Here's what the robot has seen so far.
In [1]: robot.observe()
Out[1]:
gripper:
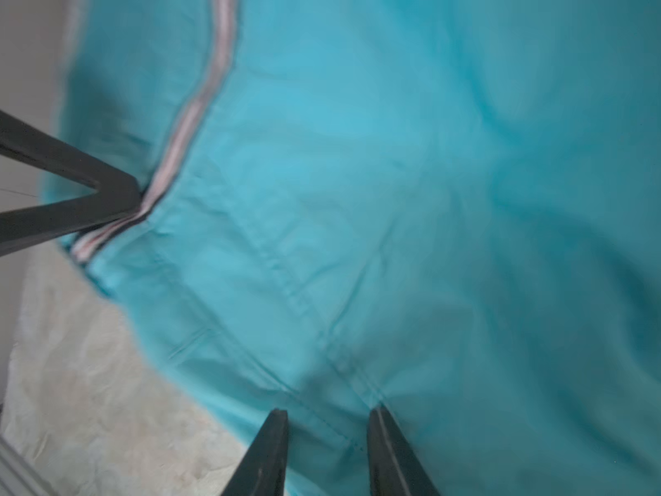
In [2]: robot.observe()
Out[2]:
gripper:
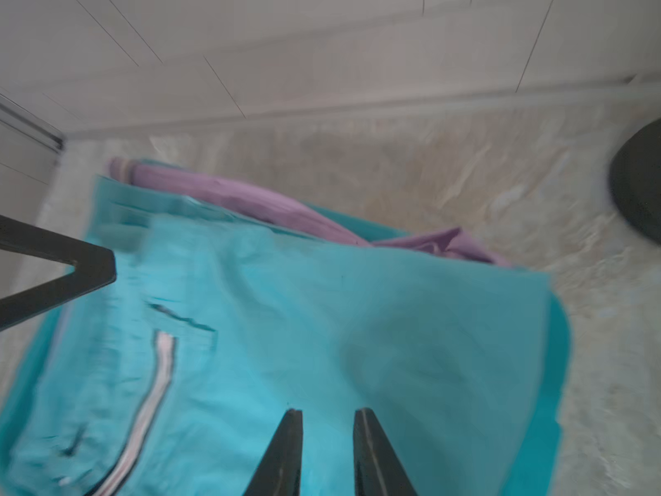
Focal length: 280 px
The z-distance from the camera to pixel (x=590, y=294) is 0.223 metres.
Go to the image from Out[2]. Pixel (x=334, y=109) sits 0.330 metres from the camera.
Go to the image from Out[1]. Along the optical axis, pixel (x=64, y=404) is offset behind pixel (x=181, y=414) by 0.081 metres.
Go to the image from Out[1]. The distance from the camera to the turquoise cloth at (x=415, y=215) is 0.110 metres.
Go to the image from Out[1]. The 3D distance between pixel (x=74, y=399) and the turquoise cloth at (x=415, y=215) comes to 0.493 metres.
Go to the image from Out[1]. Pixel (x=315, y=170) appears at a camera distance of 0.116 metres.
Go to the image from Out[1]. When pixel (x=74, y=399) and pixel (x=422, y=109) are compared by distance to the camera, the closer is pixel (x=422, y=109).
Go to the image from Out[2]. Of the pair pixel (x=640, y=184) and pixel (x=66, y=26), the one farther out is pixel (x=66, y=26).
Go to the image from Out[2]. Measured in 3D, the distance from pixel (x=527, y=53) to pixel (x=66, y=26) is 0.454 metres.
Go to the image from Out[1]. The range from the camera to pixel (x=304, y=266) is 0.116 metres.
